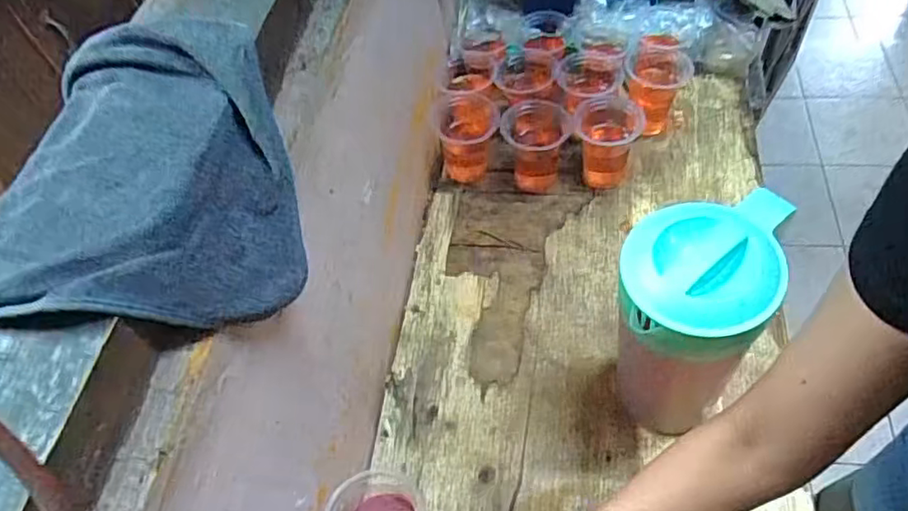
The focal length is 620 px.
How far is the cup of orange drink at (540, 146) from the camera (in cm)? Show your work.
Edge pixels: (535, 99), (535, 193)
True span ≈ 12.4 cm
Span in pixels = 193 - 99 = 94 px
Distance from the camera = focal length * true span / span in pixels = 620 * 12.4 / 94 = 81.8 cm
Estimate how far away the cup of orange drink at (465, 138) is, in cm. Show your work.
Edge pixels: (470, 92), (465, 184)
True span ≈ 12.2 cm
Span in pixels = sqrt((470 - 465)^2 + (184 - 92)^2) = 92 px
Distance from the camera = focal length * true span / span in pixels = 620 * 12.2 / 92 = 82.2 cm
